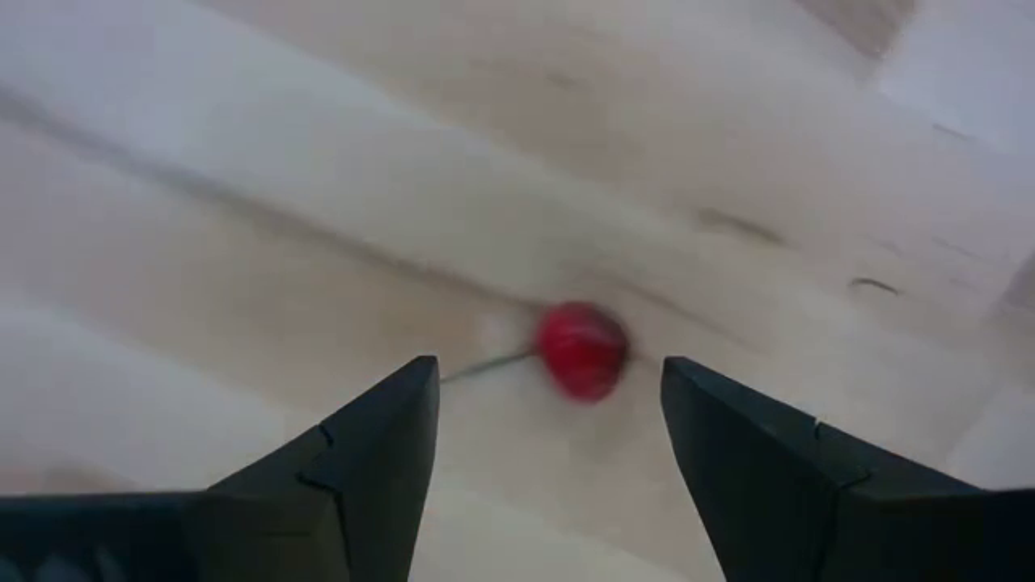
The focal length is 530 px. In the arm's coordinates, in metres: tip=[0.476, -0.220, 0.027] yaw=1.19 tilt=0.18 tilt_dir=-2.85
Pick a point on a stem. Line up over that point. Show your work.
Stem: at (490, 366)
Going straight down, the gripper lands at: (567, 354)
Offset right in the image ≈ -0.020 m
Offset up in the image ≈ -0.009 m
Image right, in the arm's axes = (cos(yaw), sin(yaw)) = (cos(1.19), sin(1.19)) = (0.372, 0.928)
Image up, in the arm's axes = (-sin(yaw), cos(yaw)) = (-0.928, 0.372)
Move = offset right × image right + offset up × image up = -0.020 × (0.372, 0.928) + (-0.009) × (-0.928, 0.372) = (0.001, -0.022) m
New position = tip + move = (0.476, -0.220) + (0.001, -0.022) = (0.477, -0.242) m
Distance to move = √(0.001² + (-0.022)²) = 0.022 m
Lined up to begin with (within 0.02 m)? 0.022 ≥ 0.02, so no
